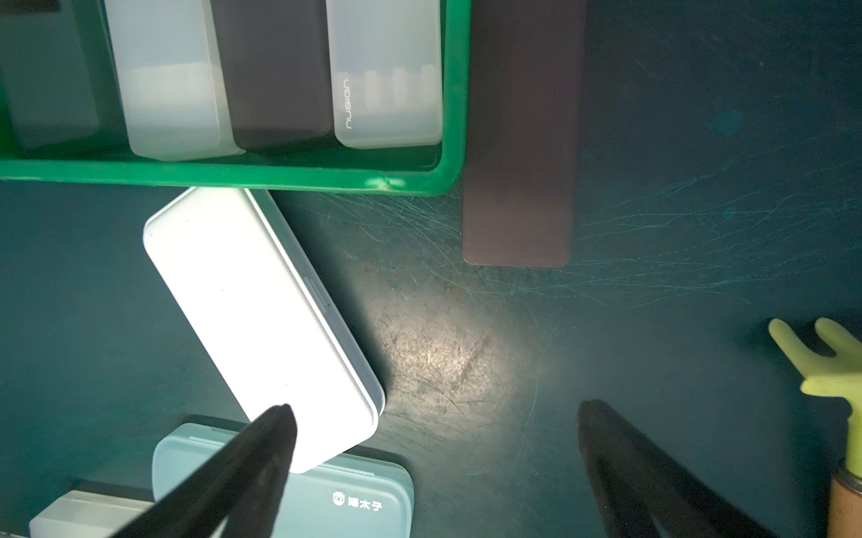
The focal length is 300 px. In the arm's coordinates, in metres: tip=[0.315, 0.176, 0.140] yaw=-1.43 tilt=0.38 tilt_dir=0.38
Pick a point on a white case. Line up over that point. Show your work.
White case: at (222, 247)
Spot straight below the gripper: (449, 312)
Error right in the picture ≈ -0.152 m
Error up in the picture ≈ 0.045 m
Picture right, in the arm's axes = (cos(yaw), sin(yaw)) = (cos(-1.43), sin(-1.43)) = (0.140, -0.990)
Picture up, in the arm's axes = (-sin(yaw), cos(yaw)) = (0.990, 0.140)
Move = error right * picture right + error up * picture up = -0.152 * (0.140, -0.990) + 0.045 * (0.990, 0.140) = (0.023, 0.157) m
Target = tip + move = (0.315, 0.176) + (0.023, 0.157) = (0.338, 0.333) m
Length of the move = sqrt(0.023^2 + 0.157^2) = 0.159 m
Lined up before moving (within 0.02 m)? 0.159 >= 0.02, so no
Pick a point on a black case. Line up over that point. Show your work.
Black case: at (270, 34)
Spot straight below the gripper: (449, 312)
Error right in the picture ≈ -0.108 m
Error up in the picture ≈ 0.166 m
Picture right, in the arm's axes = (cos(yaw), sin(yaw)) = (cos(-1.43), sin(-1.43)) = (0.140, -0.990)
Picture up, in the arm's axes = (-sin(yaw), cos(yaw)) = (0.990, 0.140)
Move = error right * picture right + error up * picture up = -0.108 * (0.140, -0.990) + 0.166 * (0.990, 0.140) = (0.149, 0.130) m
Target = tip + move = (0.315, 0.176) + (0.149, 0.130) = (0.464, 0.306) m
Length of the move = sqrt(0.149^2 + 0.130^2) = 0.198 m
Lined up before moving (within 0.02 m)? 0.198 >= 0.02, so no
